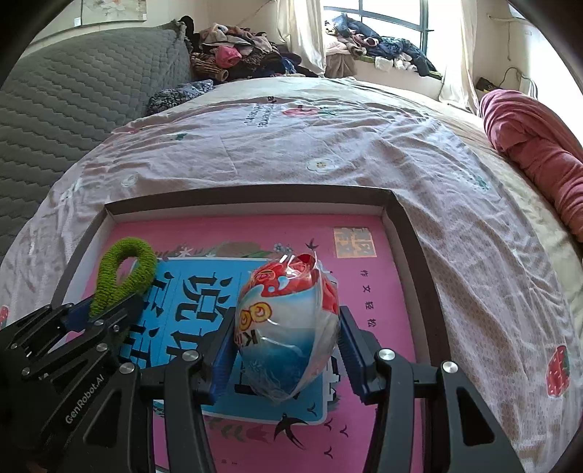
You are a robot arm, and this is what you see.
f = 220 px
Operator: Please estimate how far the spot at pixel column 225, row 178 lies from the plastic-wrapped egg-shaped toy seen at column 288, row 328. In centimeters, please. Roughly is fine. Tell me briefly.
Robot: roughly 21 centimeters
Operator: Which would the camera see as farther away: the spot at pixel column 120, row 321 or the plastic-wrapped egg-shaped toy seen at column 288, row 328? Answer in a sentence.
Robot: The spot at pixel column 120, row 321 is deeper.
Operator: Let me know whether the spot at pixel column 275, row 415 is farther from the camera than 5 centimeters.
Robot: Yes
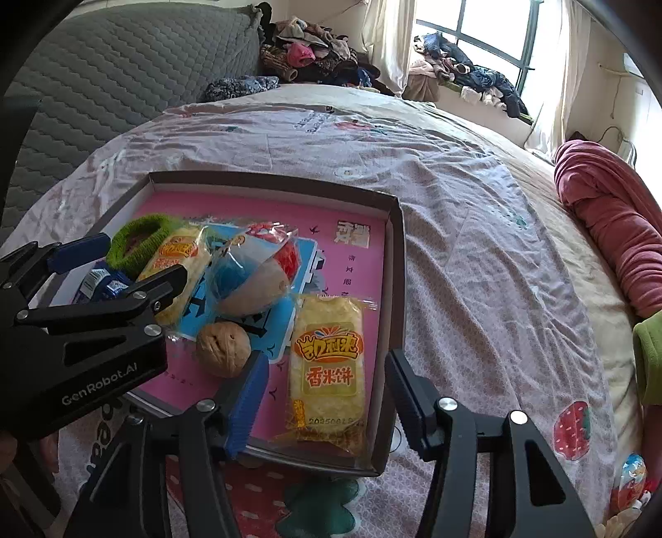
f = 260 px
Operator: Please estimate how far the walnut seen at column 223, row 349 lies from the spot at pixel column 510, row 340. In centimeters, please. Roughly is fine. Tell me briefly.
Robot: roughly 22 centimeters
Operator: Which would the camera see as farther away: the walnut seen at column 223, row 349 or the spot at pixel column 510, row 340? Answer in a sentence.
Robot: The spot at pixel column 510, row 340 is deeper.
Operator: Let me know whether the spot at pixel column 480, row 272 is farther from the camera than 54 centimeters.
Robot: No
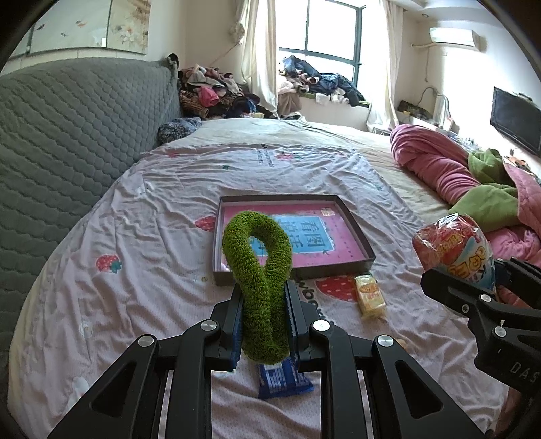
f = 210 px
Operator: Please estimate how far the spot at pixel column 392, row 280 lies from the bed seen at column 135, row 236. In centimeters, please. Roughly is fine. Tell me briefly.
Robot: roughly 56 centimeters
Operator: Which would the camera see as farther away: the bed seen at column 135, row 236 or the spot at pixel column 206, row 207? Answer in a sentence.
Robot: The spot at pixel column 206, row 207 is deeper.
Operator: Let me know whether the spot at pixel column 392, row 280 is farther from the camera than 23 centimeters.
Robot: Yes
